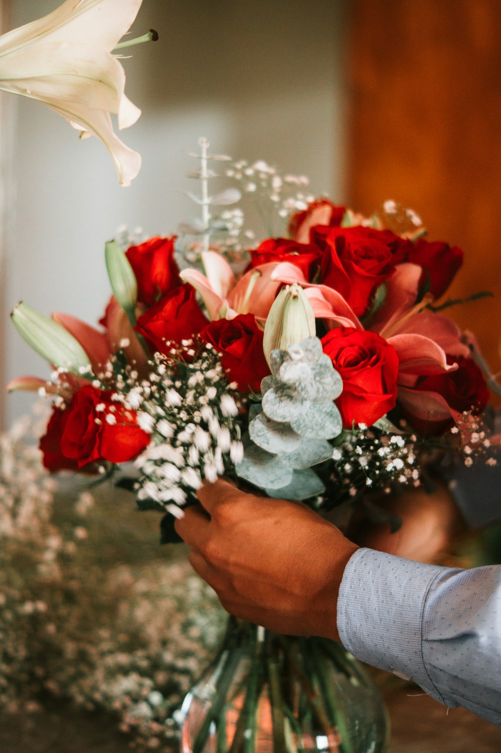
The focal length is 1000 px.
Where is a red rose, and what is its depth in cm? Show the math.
Location: (92, 432)
Edges: (40, 443), (137, 423)
Size in the image = sqrt((137 - 40)**2 + (443 - 423)**2) = 99 px
Actual size ~ 6.7 cm
Depth = focal length * actual size / size in the image = 1000 * 6.7 / 99 = 67.7 cm
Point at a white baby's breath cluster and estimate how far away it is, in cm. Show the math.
Location: (185, 426)
Edges: (174, 515), (192, 343)
Size in the image = sqrt((192 - 174)**2 + (515 - 343)**2) = 173 px
Actual size ~ 11.7 cm
Depth = focal length * actual size / size in the image = 1000 * 11.7 / 173 = 67.6 cm
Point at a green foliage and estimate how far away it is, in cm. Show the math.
Location: (293, 423)
Edges: (277, 496), (313, 337)
Size in the image = sqrt((313 - 277)**2 + (496 - 337)**2) = 163 px
Actual size ~ 10.2 cm
Depth = focal length * actual size / size in the image = 1000 * 10.2 / 163 = 62.6 cm
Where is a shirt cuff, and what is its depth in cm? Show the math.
Location: (387, 612)
Edges: (370, 549), (404, 678)
Size in the image = sqrt((404 - 370)**2 + (678 - 549)**2) = 133 px
Actual size ~ 8.3 cm
Depth = focal length * actual size / size in the image = 1000 * 8.3 / 133 = 62.4 cm
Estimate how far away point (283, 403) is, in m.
0.623
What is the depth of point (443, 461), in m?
0.762
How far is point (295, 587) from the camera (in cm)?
64.6
